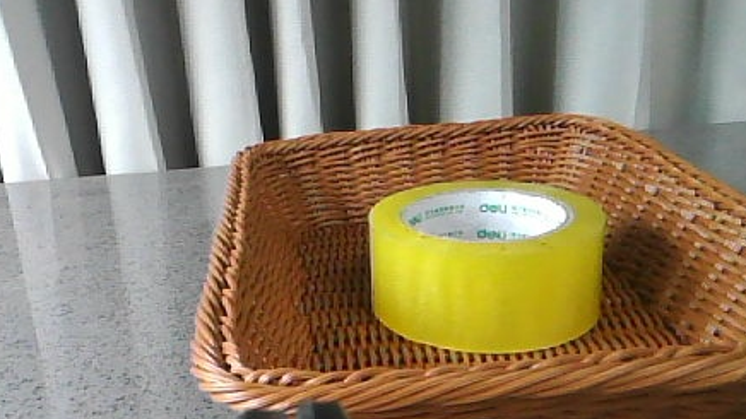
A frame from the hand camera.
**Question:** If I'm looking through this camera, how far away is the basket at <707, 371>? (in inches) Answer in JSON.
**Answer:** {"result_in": 10.1}

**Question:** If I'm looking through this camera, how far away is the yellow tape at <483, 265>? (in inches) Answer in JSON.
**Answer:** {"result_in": 14.3}

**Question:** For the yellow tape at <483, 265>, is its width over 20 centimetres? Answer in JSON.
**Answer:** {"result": false}

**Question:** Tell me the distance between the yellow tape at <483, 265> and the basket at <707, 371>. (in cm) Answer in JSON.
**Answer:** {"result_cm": 11.9}

